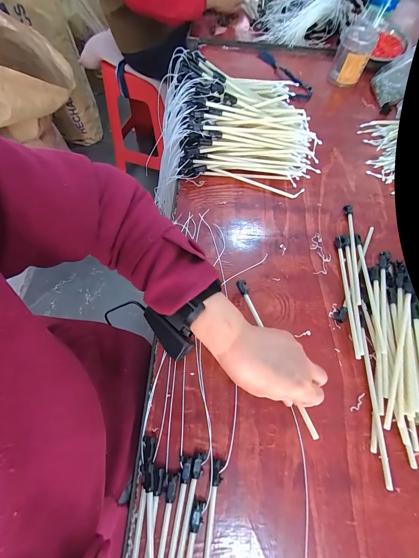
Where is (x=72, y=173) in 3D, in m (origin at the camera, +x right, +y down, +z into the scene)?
(-0.128, -0.099, 0.229)

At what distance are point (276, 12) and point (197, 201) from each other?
763 mm

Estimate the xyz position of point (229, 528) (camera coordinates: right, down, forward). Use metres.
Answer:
(0.021, 0.253, 0.249)

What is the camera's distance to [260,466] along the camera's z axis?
273mm

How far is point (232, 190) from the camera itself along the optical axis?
1.489ft

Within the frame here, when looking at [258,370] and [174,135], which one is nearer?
[258,370]

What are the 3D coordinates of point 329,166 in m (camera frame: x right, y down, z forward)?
(0.244, -0.229, 0.499)

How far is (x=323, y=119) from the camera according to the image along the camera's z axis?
592 millimetres

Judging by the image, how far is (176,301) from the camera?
253 millimetres

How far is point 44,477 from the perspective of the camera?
0.408 ft

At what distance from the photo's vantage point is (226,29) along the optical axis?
80.4cm

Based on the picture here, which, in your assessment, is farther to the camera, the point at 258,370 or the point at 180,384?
the point at 180,384

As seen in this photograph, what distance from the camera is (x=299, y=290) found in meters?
0.373

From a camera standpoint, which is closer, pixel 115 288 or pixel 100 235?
pixel 100 235

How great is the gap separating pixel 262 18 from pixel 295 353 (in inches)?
39.69

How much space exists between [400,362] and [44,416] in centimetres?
37.7

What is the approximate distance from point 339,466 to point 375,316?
193 millimetres

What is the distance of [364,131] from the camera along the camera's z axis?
552mm

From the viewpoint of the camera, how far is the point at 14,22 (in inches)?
34.47

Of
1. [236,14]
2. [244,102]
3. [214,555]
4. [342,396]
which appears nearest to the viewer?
[214,555]

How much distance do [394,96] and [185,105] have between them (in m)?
0.540

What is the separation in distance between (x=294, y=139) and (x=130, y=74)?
0.860m

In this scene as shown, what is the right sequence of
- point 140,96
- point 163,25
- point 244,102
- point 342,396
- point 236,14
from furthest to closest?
point 140,96, point 236,14, point 163,25, point 244,102, point 342,396
